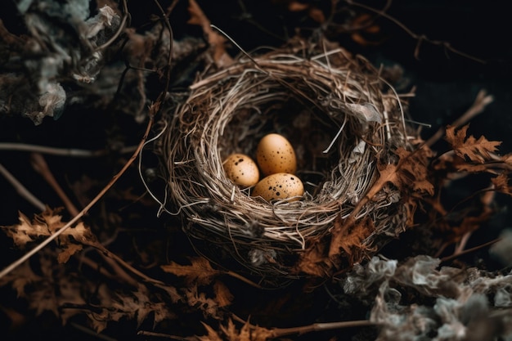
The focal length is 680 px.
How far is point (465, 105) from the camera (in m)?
0.37
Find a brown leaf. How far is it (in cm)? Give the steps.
Pixel: (194, 271)
Opposite edges: (161, 267), (222, 273)
Size in the image = √((222 - 161)² + (273 - 267)²) = 61 px
True size ≈ 2.8 cm
Depth = focal length × true size / size in the image = 680 × 2.8 / 61 = 31.2 cm
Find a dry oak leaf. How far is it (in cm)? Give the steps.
Pixel: (470, 145)
Opposite edges: (446, 134), (493, 152)
Size in the image = √((493 - 446)² + (152 - 134)²) = 50 px
True size ≈ 2.3 cm
Depth = focal length × true size / size in the image = 680 × 2.3 / 50 = 31.3 cm
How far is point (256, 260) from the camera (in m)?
0.29
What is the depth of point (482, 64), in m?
0.37
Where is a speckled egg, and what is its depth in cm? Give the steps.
Pixel: (279, 187)
Opposite edges: (253, 189), (303, 186)
Size in the image = √((303 - 253)² + (189 - 186)²) = 50 px
True size ≈ 2.4 cm
Depth = focal length × true size / size in the image = 680 × 2.4 / 50 = 32.6 cm
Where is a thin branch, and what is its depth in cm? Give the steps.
Pixel: (321, 327)
Opposite edges: (271, 333), (375, 323)
Size in the image = √((375 - 271)² + (333 - 323)²) = 104 px
True size ≈ 4.4 cm
Depth = focal length × true size / size in the image = 680 × 4.4 / 104 = 28.8 cm
